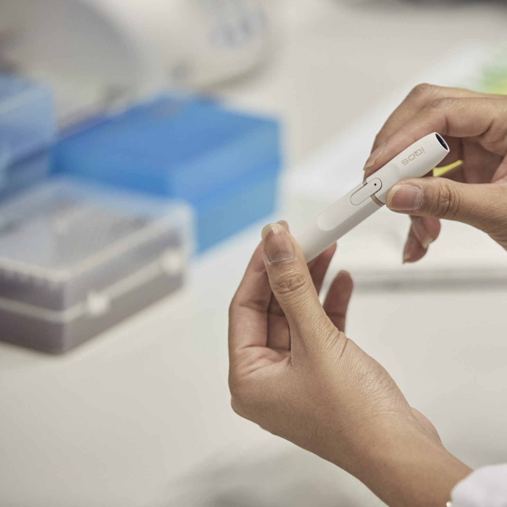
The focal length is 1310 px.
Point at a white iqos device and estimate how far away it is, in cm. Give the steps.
Position in the image: (369, 194)
Endpoints: (301, 249), (442, 139)
Apparent span = √((442 - 301)² + (249 - 139)²) = 179 px
Physical span ≈ 7.8 cm
Distance from the camera = focal length · physical span / apparent span = 1310 · 7.8 / 179 = 57.1 cm
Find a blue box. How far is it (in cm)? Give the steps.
Position in the image: (184, 159)
Endpoints: (60, 140), (277, 176)
Apparent span = √((277 - 60)² + (176 - 140)²) = 220 px
Physical span ≈ 13.2 cm
Distance from the camera = focal length · physical span / apparent span = 1310 · 13.2 / 220 = 78.6 cm
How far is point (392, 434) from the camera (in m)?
0.531
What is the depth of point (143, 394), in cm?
65.9
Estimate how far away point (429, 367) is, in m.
0.687
